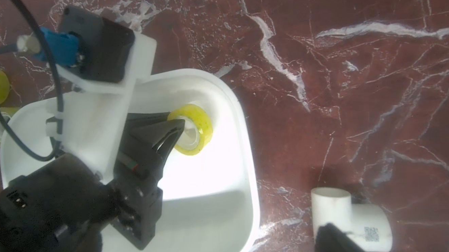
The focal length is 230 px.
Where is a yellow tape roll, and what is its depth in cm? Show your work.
Position in the image: (197, 135)
Edges: (185, 105), (198, 152)
Apparent size = √((198 - 185)² + (152 - 105)²) = 49 px
Physical size ≈ 4.9 cm
Depth = focal length × physical size / apparent size = 230 × 4.9 / 49 = 23.0 cm
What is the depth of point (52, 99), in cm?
22.1
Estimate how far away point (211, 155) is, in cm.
25.6
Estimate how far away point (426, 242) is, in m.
0.225
